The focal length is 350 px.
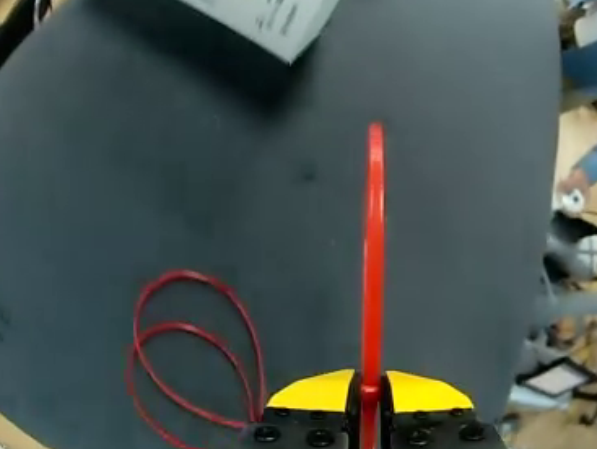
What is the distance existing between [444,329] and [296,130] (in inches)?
9.56

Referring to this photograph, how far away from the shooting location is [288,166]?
11.80 inches

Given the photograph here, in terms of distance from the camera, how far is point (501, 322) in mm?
336

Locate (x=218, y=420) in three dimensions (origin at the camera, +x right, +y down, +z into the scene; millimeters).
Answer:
(-72, 156, 243)

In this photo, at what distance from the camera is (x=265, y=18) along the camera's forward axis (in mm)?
273

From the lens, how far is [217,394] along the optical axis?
25.0 cm

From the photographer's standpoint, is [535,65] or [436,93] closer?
[436,93]

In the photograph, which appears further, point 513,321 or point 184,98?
point 513,321

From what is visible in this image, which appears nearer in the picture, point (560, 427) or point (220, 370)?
point (220, 370)

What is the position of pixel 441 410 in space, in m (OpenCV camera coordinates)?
(0.033, 0.047, 0.071)

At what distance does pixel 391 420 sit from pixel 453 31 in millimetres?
495

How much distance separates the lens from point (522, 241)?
1.197 ft

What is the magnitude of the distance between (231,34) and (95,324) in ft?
0.945

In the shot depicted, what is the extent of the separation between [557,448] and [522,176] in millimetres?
2017

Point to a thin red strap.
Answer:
(373, 246)

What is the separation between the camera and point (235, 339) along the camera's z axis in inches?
10.34

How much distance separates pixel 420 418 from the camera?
0.225ft

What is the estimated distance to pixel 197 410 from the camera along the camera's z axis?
0.240 m
